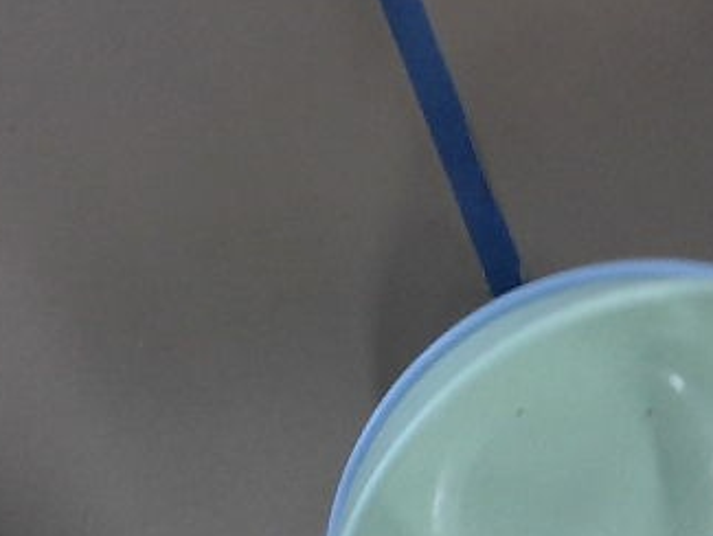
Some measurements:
[INFO] the spot at pixel (547,80) distance to camera (centimeters): 26
[INFO] distance camera to the spot at pixel (542,517) (centimeters): 26
[INFO] camera range to the spot at pixel (128,321) (centimeters): 27
[INFO] the spot at pixel (571,159) camera distance (centimeters): 26
